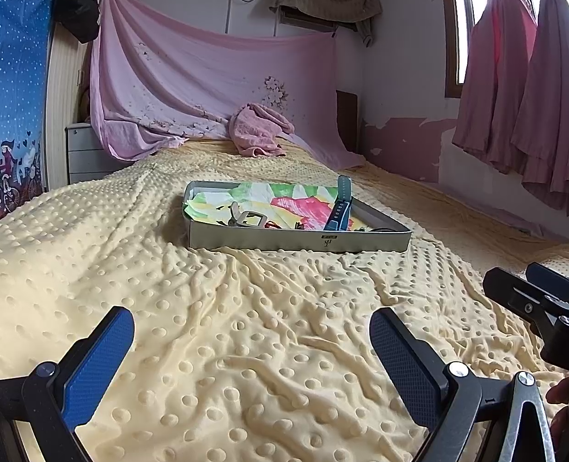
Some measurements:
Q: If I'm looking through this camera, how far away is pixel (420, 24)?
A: 121.2 cm
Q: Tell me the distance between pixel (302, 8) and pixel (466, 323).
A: 204.1 cm
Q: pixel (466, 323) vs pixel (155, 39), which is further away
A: Pixel (155, 39)
